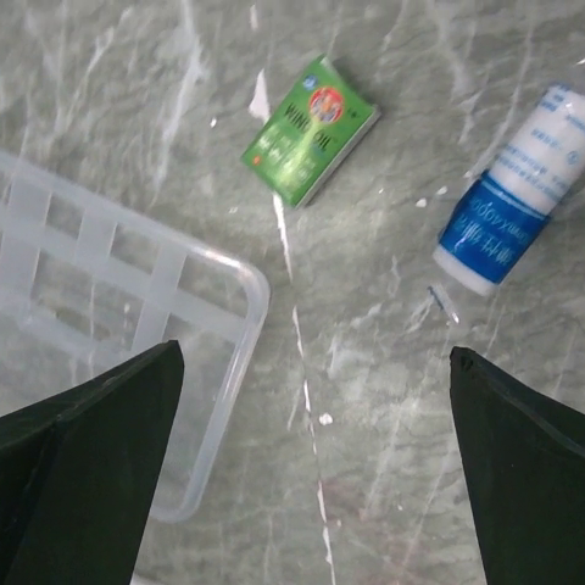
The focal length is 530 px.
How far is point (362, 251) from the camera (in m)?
0.255
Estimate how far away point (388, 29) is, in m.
0.232
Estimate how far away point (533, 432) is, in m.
0.086
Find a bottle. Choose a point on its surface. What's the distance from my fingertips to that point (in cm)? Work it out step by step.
Where the fingertips would meet: at (312, 356), depth: about 14.9 cm
Bottle: at (527, 183), depth: about 19.9 cm
Forward = object depth - fingertip depth = 19.9 - 14.9 = 5.0 cm
Right of the fingertips: about 7.9 cm
Down from the fingertips: about -5.9 cm
Distance = sqrt(forward^2 + right^2 + down^2) = sqrt(5.0^2 + 7.9^2 + (-5.9)^2) = 11.1 cm
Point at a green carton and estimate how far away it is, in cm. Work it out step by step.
Pixel: (308, 129)
Opposite edges: (265, 183), (348, 86)
Span in pixels = sqrt((348 - 265)^2 + (183 - 86)^2) = 128 px
Actual span: about 5.6 cm
Distance from the camera = focal length * actual span / span in pixels = 530 * 5.6 / 128 = 23.2 cm
